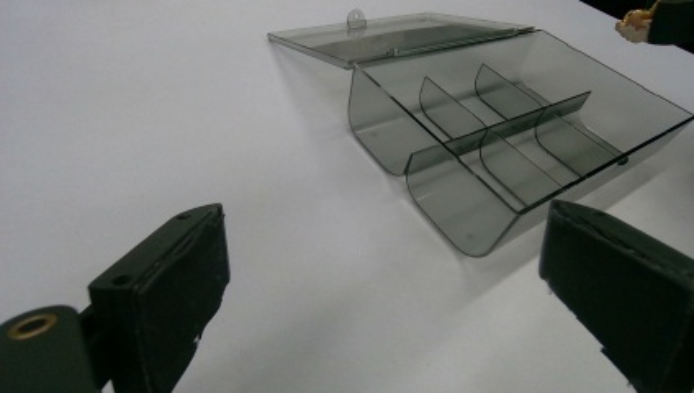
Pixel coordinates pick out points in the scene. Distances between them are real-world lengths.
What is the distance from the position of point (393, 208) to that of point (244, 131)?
10.2 cm

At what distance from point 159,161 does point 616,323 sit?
0.662ft

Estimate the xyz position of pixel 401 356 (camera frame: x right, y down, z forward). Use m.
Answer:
(0.022, 0.064, 0.143)

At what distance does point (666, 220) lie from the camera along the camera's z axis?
22.0 centimetres

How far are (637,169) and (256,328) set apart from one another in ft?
0.912

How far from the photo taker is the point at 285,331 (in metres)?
0.143

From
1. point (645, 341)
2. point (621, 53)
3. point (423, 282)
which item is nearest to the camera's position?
point (645, 341)

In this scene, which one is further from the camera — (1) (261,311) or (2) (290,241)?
(2) (290,241)

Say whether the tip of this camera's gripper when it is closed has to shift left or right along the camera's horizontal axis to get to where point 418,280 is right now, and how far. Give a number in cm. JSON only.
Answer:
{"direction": "right", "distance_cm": 2.4}

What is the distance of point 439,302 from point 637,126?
20.6 cm

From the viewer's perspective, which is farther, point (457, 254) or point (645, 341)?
point (457, 254)

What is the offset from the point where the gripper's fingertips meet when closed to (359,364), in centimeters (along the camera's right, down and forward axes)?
(-0.5, 5.8, 2.5)

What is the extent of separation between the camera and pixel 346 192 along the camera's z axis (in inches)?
7.73

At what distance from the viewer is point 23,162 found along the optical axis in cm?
17.7

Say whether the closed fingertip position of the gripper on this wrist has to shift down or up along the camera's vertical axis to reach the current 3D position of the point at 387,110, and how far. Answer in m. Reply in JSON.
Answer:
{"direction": "up", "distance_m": 0.053}

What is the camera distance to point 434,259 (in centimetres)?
17.6

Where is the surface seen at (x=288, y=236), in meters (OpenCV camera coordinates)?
(-0.028, 0.019, 0.173)

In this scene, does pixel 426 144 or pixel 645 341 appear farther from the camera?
pixel 426 144

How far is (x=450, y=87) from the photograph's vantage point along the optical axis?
0.882ft

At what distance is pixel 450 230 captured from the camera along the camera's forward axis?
0.179m

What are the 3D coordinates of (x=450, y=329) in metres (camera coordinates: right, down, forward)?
(0.045, 0.058, 0.153)

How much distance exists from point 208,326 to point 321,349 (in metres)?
0.046

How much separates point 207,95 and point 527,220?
205mm

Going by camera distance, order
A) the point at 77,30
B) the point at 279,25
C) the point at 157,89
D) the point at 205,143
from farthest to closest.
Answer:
the point at 279,25 → the point at 77,30 → the point at 157,89 → the point at 205,143

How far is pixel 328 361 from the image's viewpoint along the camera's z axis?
13.8 cm

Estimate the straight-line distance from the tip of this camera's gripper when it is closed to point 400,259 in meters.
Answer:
0.066

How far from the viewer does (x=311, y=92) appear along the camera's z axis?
0.833 feet
